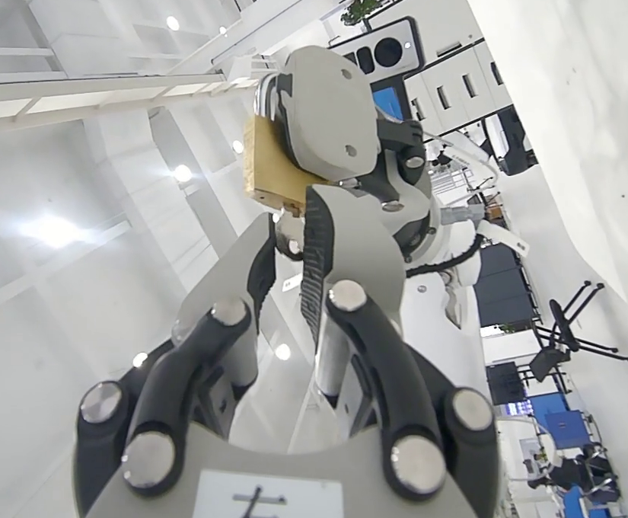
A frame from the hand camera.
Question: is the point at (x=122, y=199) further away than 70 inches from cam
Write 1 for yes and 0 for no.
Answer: 1

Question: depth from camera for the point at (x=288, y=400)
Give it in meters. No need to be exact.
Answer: That's 4.78 meters.

